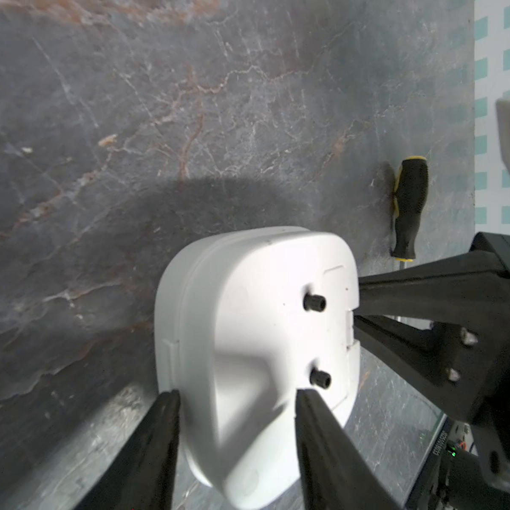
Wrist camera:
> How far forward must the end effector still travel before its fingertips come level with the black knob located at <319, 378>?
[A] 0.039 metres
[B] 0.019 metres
[B] 0.019 metres
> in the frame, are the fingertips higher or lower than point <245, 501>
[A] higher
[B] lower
[A] higher
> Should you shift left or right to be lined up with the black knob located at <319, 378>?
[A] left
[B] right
[B] right
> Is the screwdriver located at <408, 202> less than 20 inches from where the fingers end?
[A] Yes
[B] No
[A] Yes
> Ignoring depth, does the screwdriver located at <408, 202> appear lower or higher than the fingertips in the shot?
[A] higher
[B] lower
[A] higher
